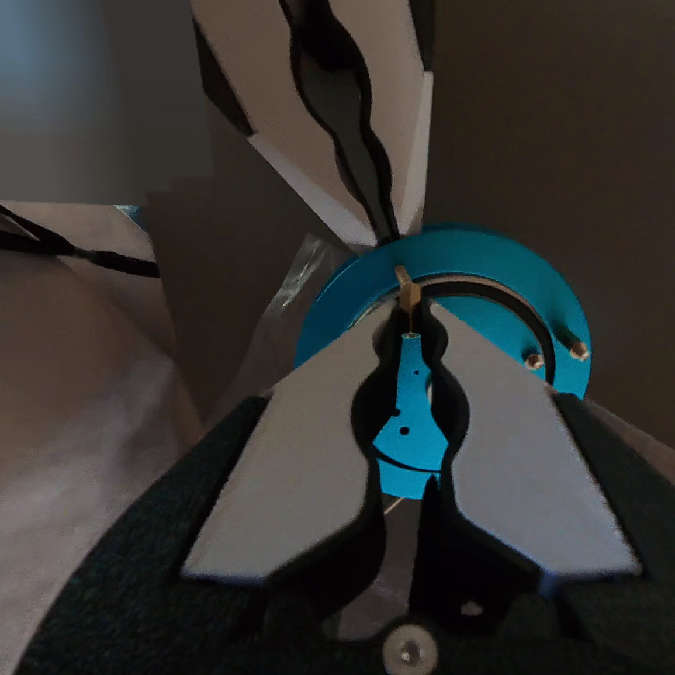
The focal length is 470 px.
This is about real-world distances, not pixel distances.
distance the spot at pixel 480,496 and the spot at pixel 664,108
Answer: 223 mm
camera to the spot at pixel 664,108 distance pls
Answer: 198 mm
Say which is more distant from the camera: the spot at pixel 630,532 or the spot at pixel 100,334.
Answer: the spot at pixel 100,334
Tell me the distance from the camera to the spot at pixel 480,496.
Answer: 71 mm
Please report the distance between the lens and the spot at pixel 578,415.
Answer: 82 mm
How much further away from here is the spot at pixel 276,100 than the spot at pixel 358,538?
Answer: 83 mm
Straight-line distance, the spot at pixel 276,100 to the spot at pixel 630,532?
Answer: 148 mm
